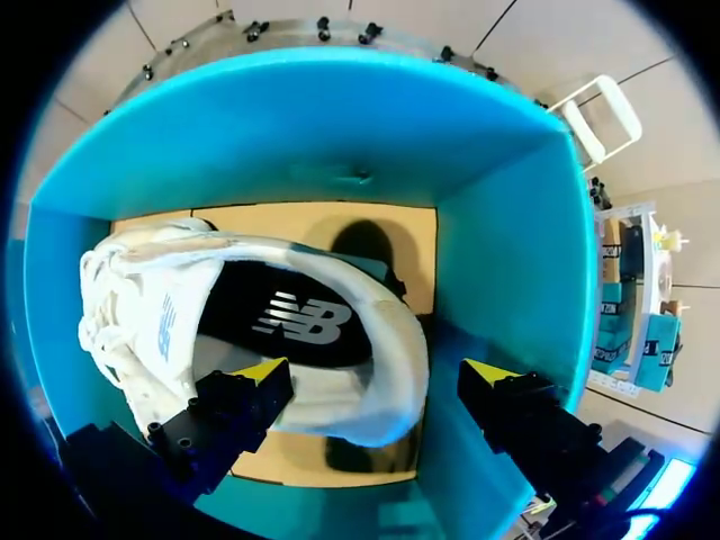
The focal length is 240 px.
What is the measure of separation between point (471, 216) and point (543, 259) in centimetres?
6.3

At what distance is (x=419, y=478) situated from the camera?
18.4cm

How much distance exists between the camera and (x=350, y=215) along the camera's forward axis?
0.575ft

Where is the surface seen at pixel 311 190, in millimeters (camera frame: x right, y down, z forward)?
(-43, -57, 146)

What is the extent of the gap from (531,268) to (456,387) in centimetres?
10.1

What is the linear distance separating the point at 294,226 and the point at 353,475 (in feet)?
0.81

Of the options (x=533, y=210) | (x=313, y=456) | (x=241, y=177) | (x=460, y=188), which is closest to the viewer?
(x=533, y=210)

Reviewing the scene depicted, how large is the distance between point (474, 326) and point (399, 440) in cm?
14.3

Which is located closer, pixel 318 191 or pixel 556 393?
pixel 556 393

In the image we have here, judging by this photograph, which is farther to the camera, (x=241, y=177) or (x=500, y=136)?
(x=241, y=177)

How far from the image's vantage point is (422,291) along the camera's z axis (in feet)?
0.61

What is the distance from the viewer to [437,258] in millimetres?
187

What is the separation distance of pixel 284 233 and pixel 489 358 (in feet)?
0.53

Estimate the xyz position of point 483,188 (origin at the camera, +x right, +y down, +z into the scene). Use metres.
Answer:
(0.061, -0.051, 0.119)

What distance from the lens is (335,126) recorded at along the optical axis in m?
0.08

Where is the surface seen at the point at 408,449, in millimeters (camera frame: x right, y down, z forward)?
(33, 172, 189)

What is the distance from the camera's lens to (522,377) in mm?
76

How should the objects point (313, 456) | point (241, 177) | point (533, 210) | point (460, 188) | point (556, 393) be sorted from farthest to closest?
point (313, 456) → point (460, 188) → point (241, 177) → point (533, 210) → point (556, 393)

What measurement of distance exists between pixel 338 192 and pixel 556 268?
13.6cm

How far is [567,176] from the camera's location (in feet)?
0.20

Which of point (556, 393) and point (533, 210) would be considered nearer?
point (556, 393)

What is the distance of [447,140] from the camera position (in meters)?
0.08

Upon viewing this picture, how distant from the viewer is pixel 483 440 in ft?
0.35
